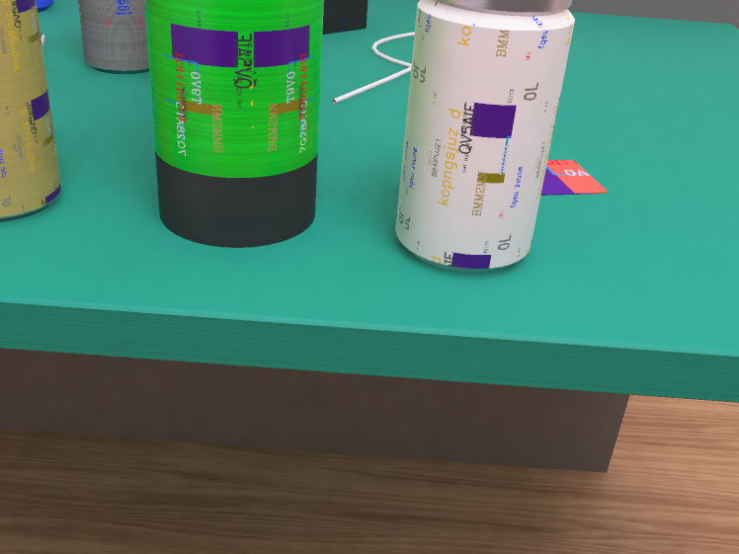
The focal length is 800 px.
Operator: which is deeper the surface at (31, 211) or the jar @ (481, 117)
Robot: The surface at (31, 211)
Operator: between the surface at (499, 86) and the surface at (403, 524) which is further from camera
Robot: The surface at (403, 524)
Operator: Could you work out the distance between the surface at (179, 30) and the jar @ (481, 117)? No need to be exact. Spell it out.
Robot: Six inches
Operator: Give an estimate of the distance between the surface at (224, 202) and the surface at (31, 211). No need to be exact. Spell it out.
Robot: Four inches
Operator: What's the range from the camera to the surface at (179, 30)? No need to be exact. Spell it out.
Robot: Fourteen inches
Operator: What distance is there between the surface at (499, 86) and the surface at (52, 163)? No need to be exact. Spell it out.
Robot: Ten inches
Operator: depth from camera for the surface at (245, 11)
No need to be exact. Spell it out.
Robot: Fourteen inches
